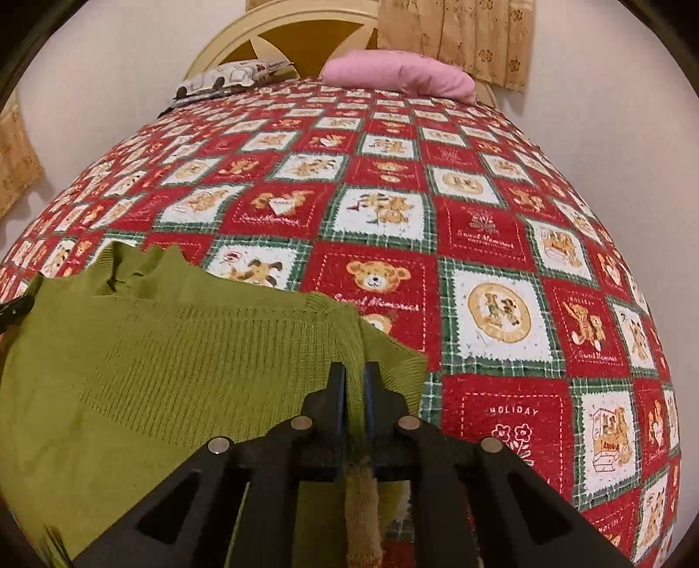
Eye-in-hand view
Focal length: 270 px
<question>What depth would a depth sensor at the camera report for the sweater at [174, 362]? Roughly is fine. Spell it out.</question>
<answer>one hundred twenty-seven millimetres</answer>
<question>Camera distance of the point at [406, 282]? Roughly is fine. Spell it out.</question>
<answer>one hundred eighty-three millimetres</answer>
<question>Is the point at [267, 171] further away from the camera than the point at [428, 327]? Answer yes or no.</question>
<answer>yes</answer>
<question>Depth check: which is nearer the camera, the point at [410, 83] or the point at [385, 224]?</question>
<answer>the point at [385, 224]</answer>
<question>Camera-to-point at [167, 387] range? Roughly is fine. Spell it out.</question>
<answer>one hundred eighteen millimetres</answer>
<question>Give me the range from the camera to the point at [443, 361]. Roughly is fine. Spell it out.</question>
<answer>one hundred forty-nine millimetres</answer>
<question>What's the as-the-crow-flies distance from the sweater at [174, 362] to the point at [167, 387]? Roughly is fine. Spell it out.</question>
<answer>fifteen millimetres</answer>
